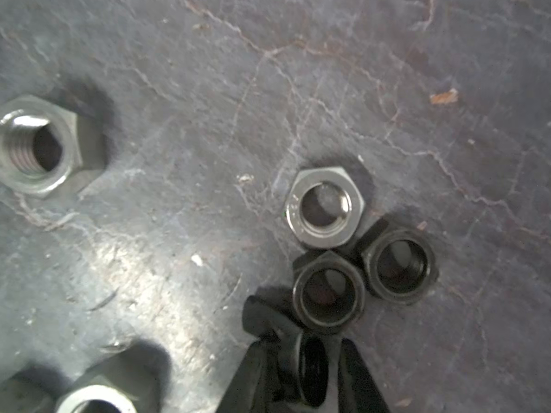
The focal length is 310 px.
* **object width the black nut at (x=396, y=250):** 20 mm.
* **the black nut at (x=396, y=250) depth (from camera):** 96 mm.
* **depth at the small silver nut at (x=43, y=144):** 92 mm.
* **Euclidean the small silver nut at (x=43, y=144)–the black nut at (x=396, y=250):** 110 mm.
